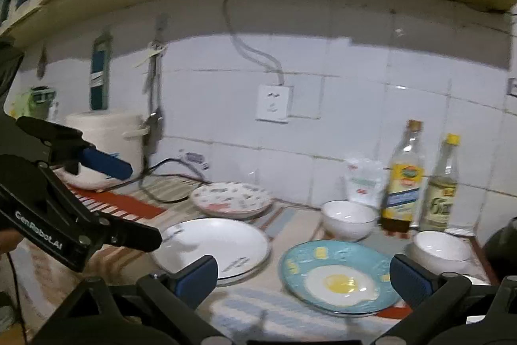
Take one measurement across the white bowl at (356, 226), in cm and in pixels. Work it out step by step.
Physical size ~ 10.7 cm
Edges: (322, 217), (375, 224)
Size in the image = sqrt((375 - 322)**2 + (224 - 217)**2) = 53 px
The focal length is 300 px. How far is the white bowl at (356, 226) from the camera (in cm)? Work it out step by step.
Depth = focal length * physical size / size in the image = 300 * 10.7 / 53 = 60.6 cm
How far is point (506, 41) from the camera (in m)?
0.53
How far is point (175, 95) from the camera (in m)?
0.80
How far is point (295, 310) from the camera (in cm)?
39.4
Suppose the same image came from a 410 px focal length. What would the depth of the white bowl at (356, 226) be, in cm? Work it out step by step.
Depth = focal length * physical size / size in the image = 410 * 10.7 / 53 = 82.8 cm
